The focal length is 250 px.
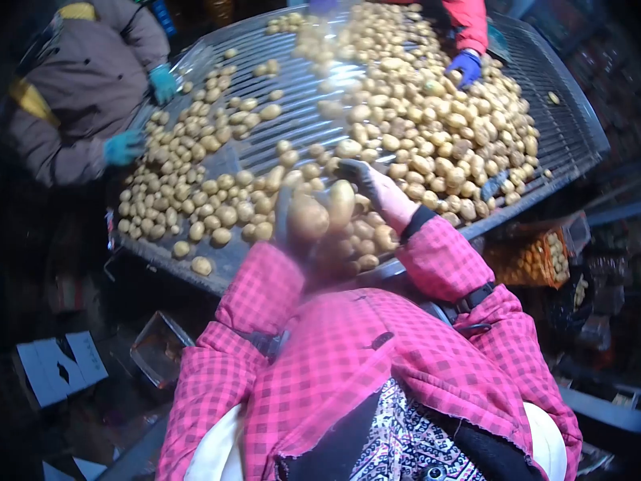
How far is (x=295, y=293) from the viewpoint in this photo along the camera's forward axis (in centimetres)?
36.7

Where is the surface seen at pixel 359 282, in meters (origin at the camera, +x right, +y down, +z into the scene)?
(0.086, 0.093, 0.538)

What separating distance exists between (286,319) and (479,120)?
667mm

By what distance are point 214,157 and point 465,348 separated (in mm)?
694

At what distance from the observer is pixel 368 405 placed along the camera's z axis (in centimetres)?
13.0

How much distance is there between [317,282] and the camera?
0.540 metres

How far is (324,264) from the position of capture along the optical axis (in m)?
0.534

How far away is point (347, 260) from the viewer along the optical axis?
544 mm

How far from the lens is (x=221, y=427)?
16.1 centimetres

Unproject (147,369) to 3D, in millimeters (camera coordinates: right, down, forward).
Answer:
(-704, 520, 711)

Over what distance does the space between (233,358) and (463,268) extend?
33.5cm

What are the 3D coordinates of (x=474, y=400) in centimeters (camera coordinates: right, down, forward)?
(10.2, 10.7, 11.4)

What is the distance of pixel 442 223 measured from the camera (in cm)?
32.8

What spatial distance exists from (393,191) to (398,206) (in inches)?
0.93

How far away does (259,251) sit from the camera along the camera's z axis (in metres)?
0.353

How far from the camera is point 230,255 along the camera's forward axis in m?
0.572

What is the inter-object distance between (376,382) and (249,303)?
0.758 feet
